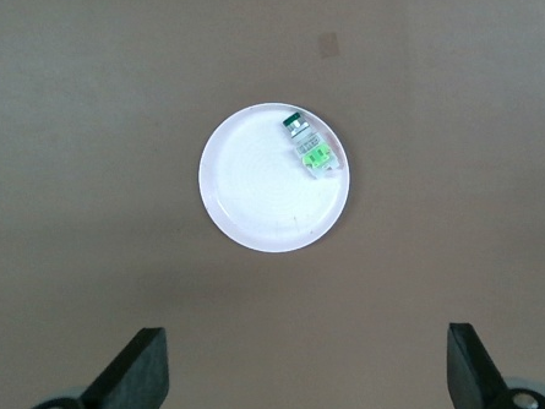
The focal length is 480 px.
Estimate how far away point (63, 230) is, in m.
0.60
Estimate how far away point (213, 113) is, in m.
0.59
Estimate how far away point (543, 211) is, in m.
0.60
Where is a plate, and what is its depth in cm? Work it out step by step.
Pixel: (261, 196)
Edge pixels: (199, 177), (349, 177)
Size in pixels = 349 - 199 = 150 px
Real size ≈ 18.6 cm
Depth = focal length × real size / size in pixels = 480 × 18.6 / 150 = 59.5 cm
